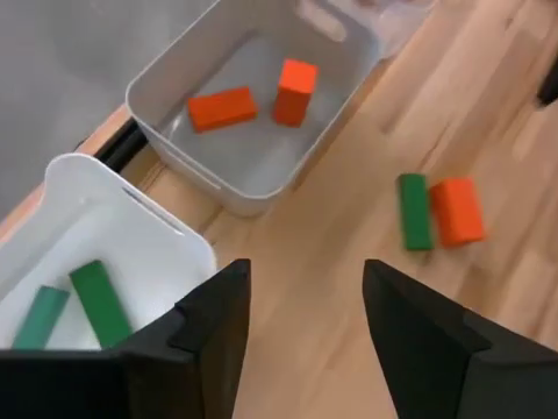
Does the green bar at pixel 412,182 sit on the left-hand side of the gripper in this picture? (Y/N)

N

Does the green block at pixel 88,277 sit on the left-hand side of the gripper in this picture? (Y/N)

Y

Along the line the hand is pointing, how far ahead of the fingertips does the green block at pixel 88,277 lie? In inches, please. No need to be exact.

around 6 in

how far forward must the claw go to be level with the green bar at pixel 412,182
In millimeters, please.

around 255 mm

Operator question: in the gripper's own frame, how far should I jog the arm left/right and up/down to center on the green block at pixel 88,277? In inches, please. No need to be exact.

left by 6 in; down by 4 in

